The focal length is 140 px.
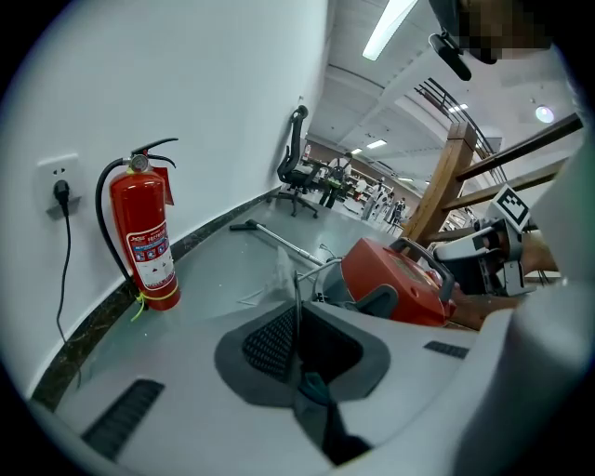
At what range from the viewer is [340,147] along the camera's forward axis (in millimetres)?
4792

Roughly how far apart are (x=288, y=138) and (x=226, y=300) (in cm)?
180.5

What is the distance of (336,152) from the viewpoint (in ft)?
15.96

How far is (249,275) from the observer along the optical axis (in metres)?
0.61

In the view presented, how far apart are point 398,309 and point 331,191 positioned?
3105 mm

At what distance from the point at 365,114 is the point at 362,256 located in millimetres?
4130

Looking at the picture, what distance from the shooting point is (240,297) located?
1.636 ft

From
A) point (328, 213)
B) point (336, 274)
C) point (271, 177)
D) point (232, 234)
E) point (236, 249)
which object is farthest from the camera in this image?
point (328, 213)

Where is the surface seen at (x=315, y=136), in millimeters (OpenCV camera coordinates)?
(762, -3886, 4785)

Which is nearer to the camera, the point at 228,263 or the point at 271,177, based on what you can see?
the point at 228,263

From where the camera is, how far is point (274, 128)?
1.01m

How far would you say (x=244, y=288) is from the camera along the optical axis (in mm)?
538

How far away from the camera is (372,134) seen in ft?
10.94

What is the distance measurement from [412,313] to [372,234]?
7.731 ft

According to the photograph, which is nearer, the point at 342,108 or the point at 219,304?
the point at 219,304

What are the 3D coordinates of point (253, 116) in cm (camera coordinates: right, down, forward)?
(-24.0, -67.0, 63.1)

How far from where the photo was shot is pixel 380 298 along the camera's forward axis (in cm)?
13.2
